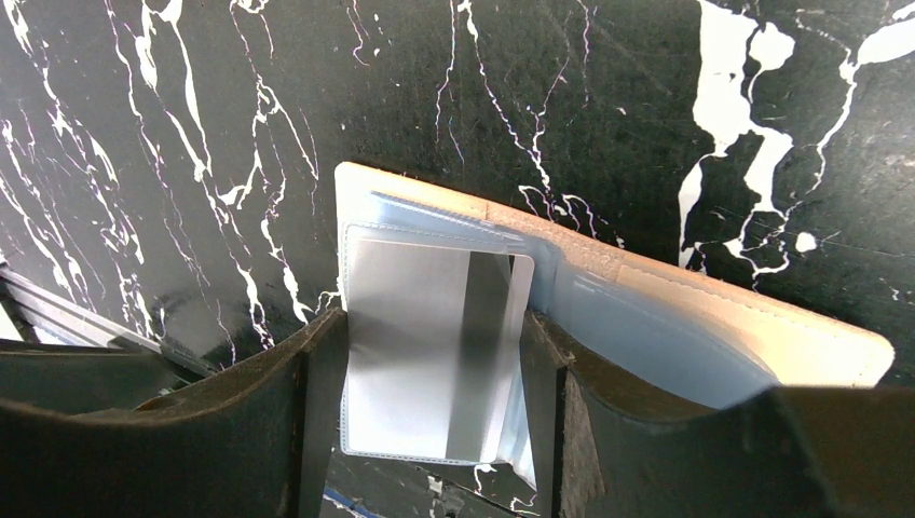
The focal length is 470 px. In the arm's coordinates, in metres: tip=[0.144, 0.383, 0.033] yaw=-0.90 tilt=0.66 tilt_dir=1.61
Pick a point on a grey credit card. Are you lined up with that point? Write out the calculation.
Grey credit card: at (436, 299)
Where the gripper would land if it went straight down: (433, 319)
Error right in the picture ≈ 0.003 m
Error up in the picture ≈ 0.010 m
Picture right, in the arm's axes = (cos(yaw), sin(yaw)) = (cos(-0.90), sin(-0.90)) = (0.622, -0.783)
Picture up, in the arm's axes = (-sin(yaw), cos(yaw)) = (0.783, 0.622)
Move = error right × picture right + error up × picture up = 0.003 × (0.622, -0.783) + 0.010 × (0.783, 0.622) = (0.010, 0.004) m
Target = tip + move = (0.144, 0.383) + (0.010, 0.004) = (0.154, 0.387) m
Length of the move = √(0.010² + 0.004²) = 0.011 m
Lined up (within 0.02 m)? 0.011 < 0.02, so yes
